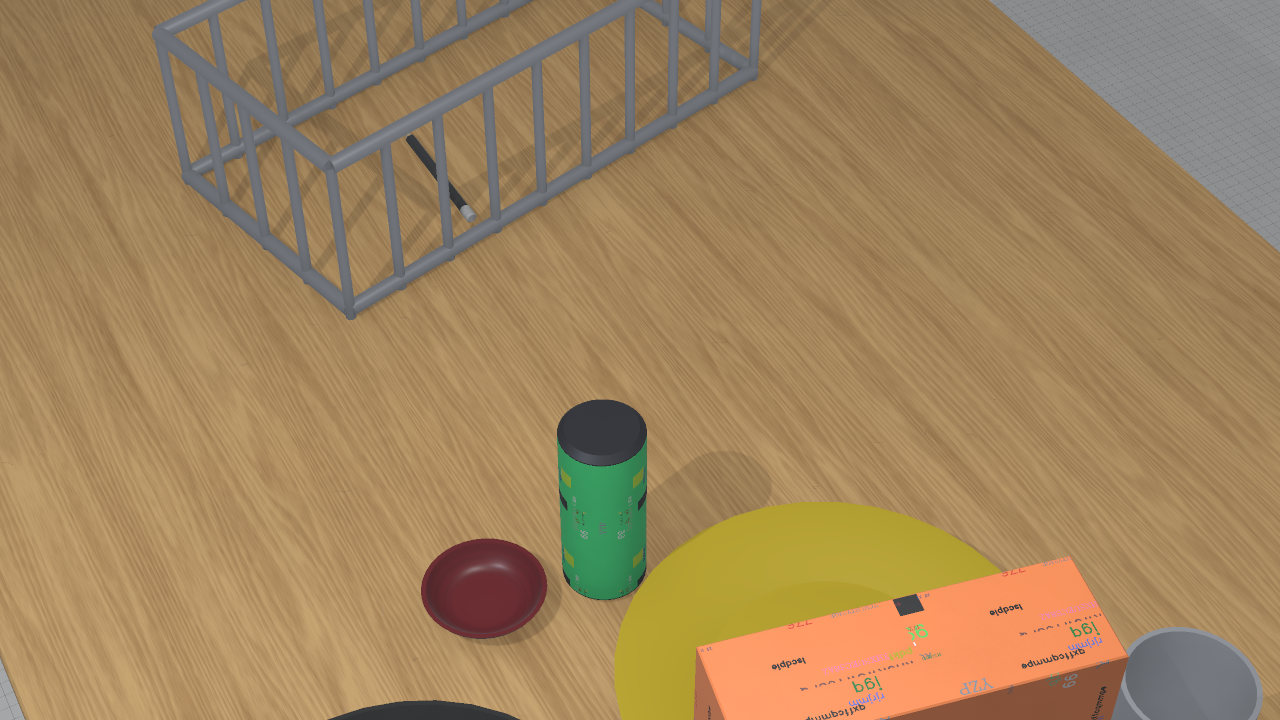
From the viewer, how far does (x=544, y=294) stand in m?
1.46

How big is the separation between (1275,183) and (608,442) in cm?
174.3

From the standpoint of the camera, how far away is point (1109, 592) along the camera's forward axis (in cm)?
126.4

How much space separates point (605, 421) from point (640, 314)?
0.27 m

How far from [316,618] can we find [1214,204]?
0.75m

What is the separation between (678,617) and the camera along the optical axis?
1.24 m

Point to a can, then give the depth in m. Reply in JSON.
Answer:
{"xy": [603, 498], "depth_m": 1.185}

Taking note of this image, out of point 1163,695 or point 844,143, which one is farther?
point 844,143

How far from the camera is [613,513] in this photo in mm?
1196

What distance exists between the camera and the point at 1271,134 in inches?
107.64

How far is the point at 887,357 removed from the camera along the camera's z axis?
1.41 meters

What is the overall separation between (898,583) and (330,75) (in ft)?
2.08

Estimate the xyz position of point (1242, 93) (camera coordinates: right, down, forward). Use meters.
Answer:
(0.838, -0.371, 2.798)

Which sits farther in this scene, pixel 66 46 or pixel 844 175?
pixel 66 46

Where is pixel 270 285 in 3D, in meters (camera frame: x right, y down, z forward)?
(-0.268, -0.054, 1.461)

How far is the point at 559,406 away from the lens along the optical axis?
1376 millimetres

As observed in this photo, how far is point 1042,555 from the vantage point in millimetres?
1285

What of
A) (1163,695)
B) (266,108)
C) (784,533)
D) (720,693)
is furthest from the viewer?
(266,108)
